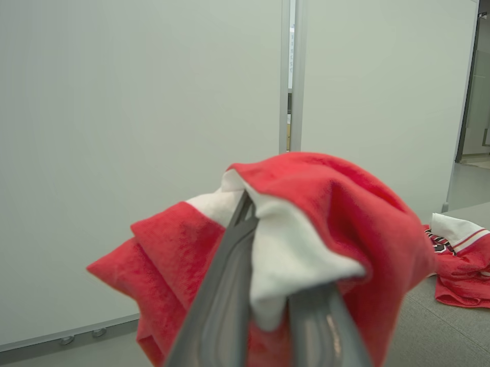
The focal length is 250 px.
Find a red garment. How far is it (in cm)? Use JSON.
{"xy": [475, 269], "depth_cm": 41.6}
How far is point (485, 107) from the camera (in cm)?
373.5
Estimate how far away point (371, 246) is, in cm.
7.3
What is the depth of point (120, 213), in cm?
66.4
